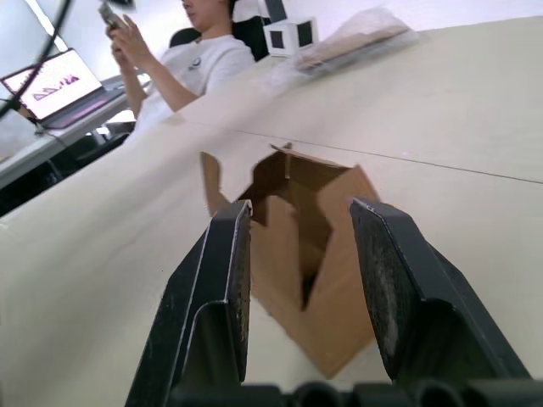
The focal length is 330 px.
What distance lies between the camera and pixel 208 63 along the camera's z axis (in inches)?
43.28

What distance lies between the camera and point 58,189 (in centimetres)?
61.4

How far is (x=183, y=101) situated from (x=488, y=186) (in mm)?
838

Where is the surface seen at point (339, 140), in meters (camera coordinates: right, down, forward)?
(0.079, -0.073, 0.403)

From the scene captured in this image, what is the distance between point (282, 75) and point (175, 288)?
2.165 ft

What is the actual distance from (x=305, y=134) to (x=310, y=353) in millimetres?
319

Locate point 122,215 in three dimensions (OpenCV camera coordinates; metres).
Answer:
(-0.196, 0.019, 0.429)

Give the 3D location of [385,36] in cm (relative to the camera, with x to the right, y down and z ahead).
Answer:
(19.6, -29.2, 58.8)

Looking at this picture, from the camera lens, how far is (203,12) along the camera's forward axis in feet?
3.43

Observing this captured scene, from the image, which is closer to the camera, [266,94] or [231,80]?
[266,94]

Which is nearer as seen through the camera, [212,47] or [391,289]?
[391,289]

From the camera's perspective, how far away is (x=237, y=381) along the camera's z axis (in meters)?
0.07

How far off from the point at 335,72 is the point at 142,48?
58.5cm

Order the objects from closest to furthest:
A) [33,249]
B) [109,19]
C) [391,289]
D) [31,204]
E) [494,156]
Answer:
[391,289], [494,156], [33,249], [31,204], [109,19]

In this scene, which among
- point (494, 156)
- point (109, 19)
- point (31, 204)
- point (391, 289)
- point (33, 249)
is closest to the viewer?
point (391, 289)

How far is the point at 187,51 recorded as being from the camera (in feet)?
3.65

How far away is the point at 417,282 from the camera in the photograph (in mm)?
61

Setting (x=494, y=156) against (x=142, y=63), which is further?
(x=142, y=63)

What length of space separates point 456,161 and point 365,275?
0.26 metres

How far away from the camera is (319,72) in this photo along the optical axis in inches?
23.16

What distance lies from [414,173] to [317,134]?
0.520ft

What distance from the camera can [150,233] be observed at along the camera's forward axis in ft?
1.22

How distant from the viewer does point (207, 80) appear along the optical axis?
109.9 cm
